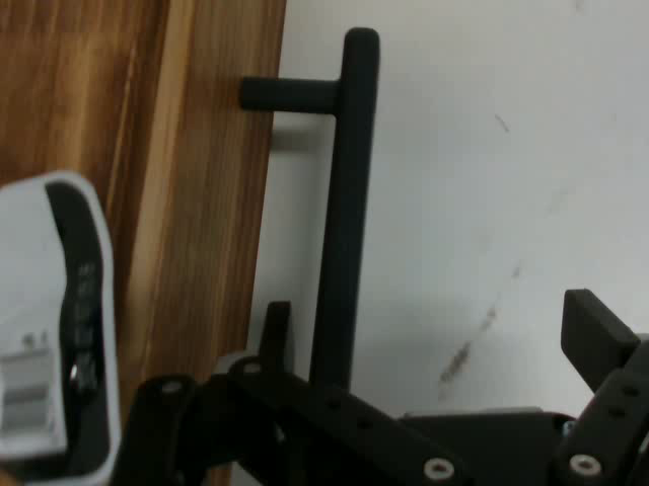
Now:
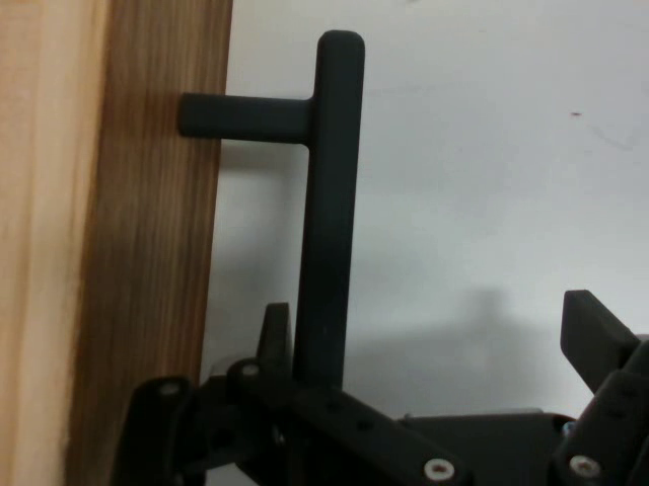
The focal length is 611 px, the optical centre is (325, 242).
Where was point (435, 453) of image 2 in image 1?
on the gripper
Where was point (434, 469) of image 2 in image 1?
on the gripper
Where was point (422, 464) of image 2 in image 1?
on the gripper
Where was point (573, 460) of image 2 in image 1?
on the gripper
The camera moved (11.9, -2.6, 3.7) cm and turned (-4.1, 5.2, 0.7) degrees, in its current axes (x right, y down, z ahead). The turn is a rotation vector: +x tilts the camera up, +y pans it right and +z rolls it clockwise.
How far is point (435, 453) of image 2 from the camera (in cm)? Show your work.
In image 1: it moves with the camera, so can't triangulate
Estimated depth ≈ 9.7 cm
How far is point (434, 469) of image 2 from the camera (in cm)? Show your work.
In image 1: it moves with the camera, so can't triangulate
Estimated depth ≈ 9.5 cm
